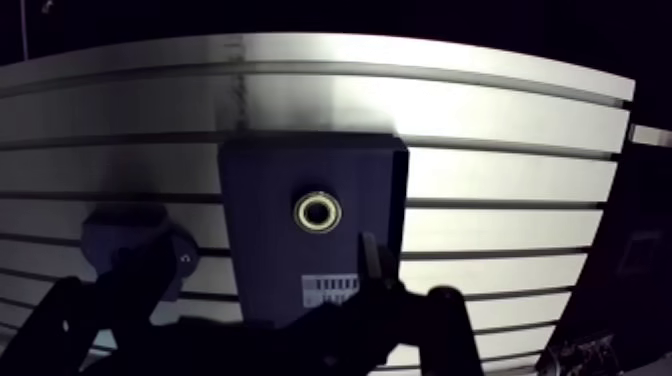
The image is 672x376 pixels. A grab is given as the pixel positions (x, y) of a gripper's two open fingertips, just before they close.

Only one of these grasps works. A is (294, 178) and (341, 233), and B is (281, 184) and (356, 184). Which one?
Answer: A

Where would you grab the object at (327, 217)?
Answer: [[281, 207], [354, 209]]

